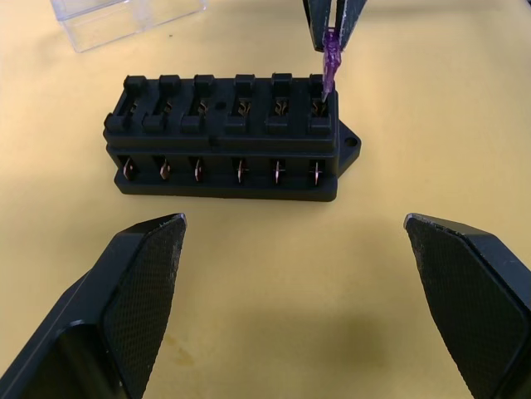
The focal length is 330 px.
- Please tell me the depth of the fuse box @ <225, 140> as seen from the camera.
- Roughly 12.2 centimetres from the viewpoint.
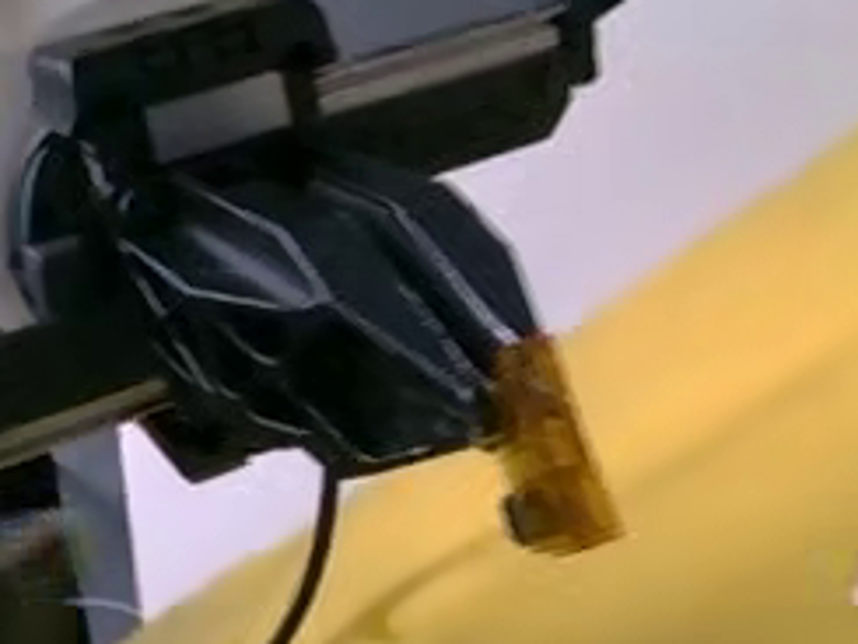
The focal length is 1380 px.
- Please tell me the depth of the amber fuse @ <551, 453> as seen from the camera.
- Roughly 12.3 centimetres from the viewpoint.
